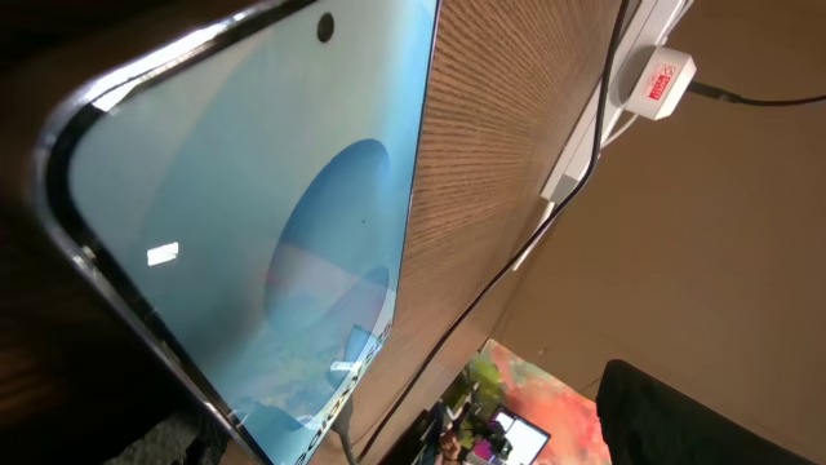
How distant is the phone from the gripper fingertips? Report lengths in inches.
around 1.9 inches
